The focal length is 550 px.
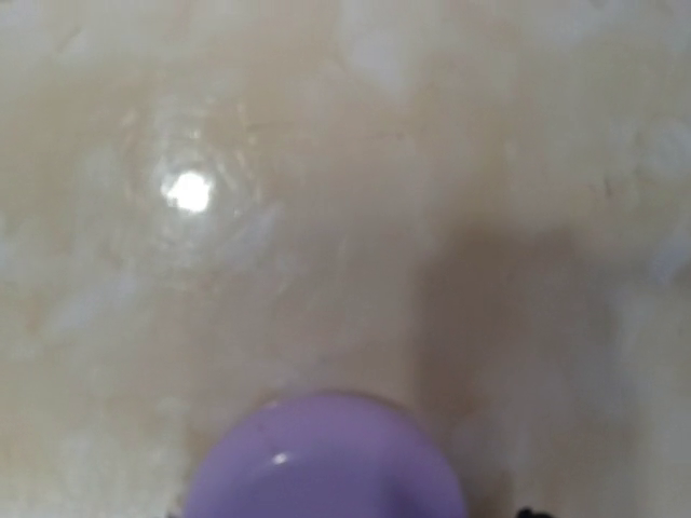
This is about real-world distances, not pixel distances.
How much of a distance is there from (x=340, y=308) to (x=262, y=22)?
5.7cm

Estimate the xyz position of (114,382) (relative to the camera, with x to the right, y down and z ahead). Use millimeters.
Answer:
(-43, 24, 100)

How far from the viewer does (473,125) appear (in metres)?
0.101

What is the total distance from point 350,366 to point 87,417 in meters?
0.052

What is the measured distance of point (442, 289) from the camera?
101mm

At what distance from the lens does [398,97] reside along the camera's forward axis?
0.331 ft

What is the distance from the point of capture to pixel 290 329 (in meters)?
0.100

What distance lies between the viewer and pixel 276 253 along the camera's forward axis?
0.330ft

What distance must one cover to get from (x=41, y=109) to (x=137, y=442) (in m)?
0.069

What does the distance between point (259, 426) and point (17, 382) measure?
5.4cm

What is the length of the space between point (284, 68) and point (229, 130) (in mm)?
16

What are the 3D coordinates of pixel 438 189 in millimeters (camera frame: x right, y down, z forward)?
(18, -13, 101)

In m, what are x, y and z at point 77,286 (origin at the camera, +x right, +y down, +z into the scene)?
(-0.051, 0.005, 0.100)

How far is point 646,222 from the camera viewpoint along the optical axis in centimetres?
10.1

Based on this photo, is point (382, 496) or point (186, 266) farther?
point (186, 266)

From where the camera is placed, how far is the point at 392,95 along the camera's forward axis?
0.331 feet

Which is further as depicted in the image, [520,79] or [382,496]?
[520,79]

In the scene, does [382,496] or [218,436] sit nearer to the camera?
[382,496]

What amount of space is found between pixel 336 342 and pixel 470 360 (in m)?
0.025

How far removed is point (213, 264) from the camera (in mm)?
101

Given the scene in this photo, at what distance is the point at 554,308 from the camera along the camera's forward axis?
10.1 cm
